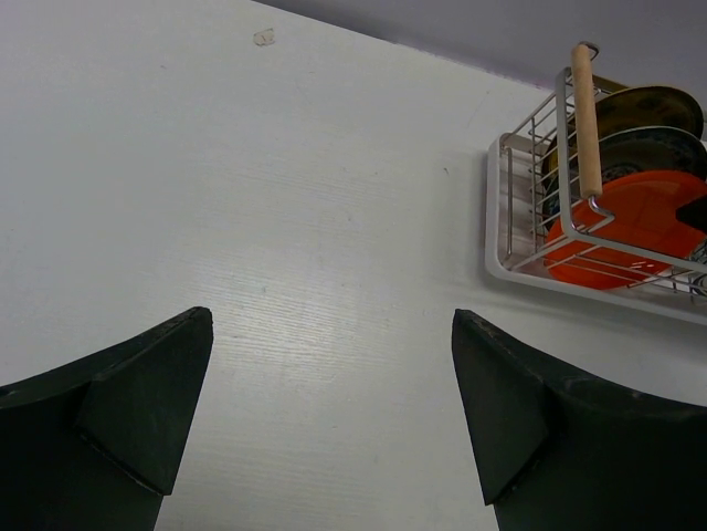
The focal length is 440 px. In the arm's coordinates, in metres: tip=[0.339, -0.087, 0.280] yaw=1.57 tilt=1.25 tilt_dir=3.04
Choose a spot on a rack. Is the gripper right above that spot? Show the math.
Rack: pixel (519, 216)
Going straight down, the gripper lands at: (259, 386)
Error right in the picture ~ 0.267 m
Error up in the picture ~ 0.183 m
Picture right, in the arm's axes = (cos(yaw), sin(yaw)) = (cos(1.57), sin(1.57)) = (0.001, 1.000)
Picture up, in the arm's axes = (-sin(yaw), cos(yaw)) = (-1.000, 0.001)
Move = error right * picture right + error up * picture up = 0.267 * (0.001, 1.000) + 0.183 * (-1.000, 0.001) = (-0.183, 0.267) m
New position = tip + move = (0.339, -0.087) + (-0.183, 0.267) = (0.156, 0.180) m
Length of the move = sqrt((-0.183)**2 + 0.267**2) = 0.324 m
Lined up (within 0.02 m)? 0.324 >= 0.02, so no
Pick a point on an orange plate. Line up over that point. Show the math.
Orange plate: pixel (644, 199)
Going straight down, the gripper lands at: (259, 386)
Error right in the picture ~ 0.318 m
Error up in the picture ~ 0.156 m
Picture right, in the arm's axes = (cos(yaw), sin(yaw)) = (cos(1.57), sin(1.57)) = (0.001, 1.000)
Picture up, in the arm's axes = (-sin(yaw), cos(yaw)) = (-1.000, 0.001)
Move = error right * picture right + error up * picture up = 0.318 * (0.001, 1.000) + 0.156 * (-1.000, 0.001) = (-0.156, 0.318) m
New position = tip + move = (0.339, -0.087) + (-0.156, 0.318) = (0.183, 0.231) m
Length of the move = sqrt((-0.156)**2 + 0.318**2) = 0.354 m
Lined up already (within 0.02 m)? 0.354 >= 0.02, so no
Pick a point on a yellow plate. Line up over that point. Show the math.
Yellow plate: pixel (626, 110)
Going straight down, the gripper lands at: (259, 386)
Error right in the picture ~ 0.326 m
Error up in the picture ~ 0.257 m
Picture right, in the arm's axes = (cos(yaw), sin(yaw)) = (cos(1.57), sin(1.57)) = (0.001, 1.000)
Picture up, in the arm's axes = (-sin(yaw), cos(yaw)) = (-1.000, 0.001)
Move = error right * picture right + error up * picture up = 0.326 * (0.001, 1.000) + 0.257 * (-1.000, 0.001) = (-0.257, 0.326) m
New position = tip + move = (0.339, -0.087) + (-0.257, 0.326) = (0.082, 0.239) m
Length of the move = sqrt((-0.257)**2 + 0.326**2) = 0.415 m
Lined up already (within 0.02 m)? 0.415 >= 0.02, so no
